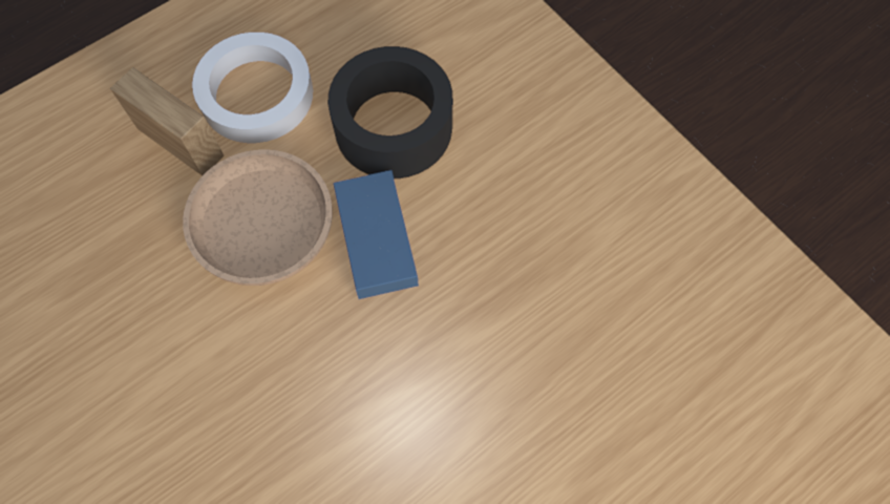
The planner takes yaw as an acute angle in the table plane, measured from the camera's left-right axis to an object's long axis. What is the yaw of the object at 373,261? 76°.
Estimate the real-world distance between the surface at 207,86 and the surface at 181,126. 0.08 m.
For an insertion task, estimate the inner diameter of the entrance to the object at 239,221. 0.12 m.
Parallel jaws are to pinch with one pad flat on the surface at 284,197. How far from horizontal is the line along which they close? 90°.
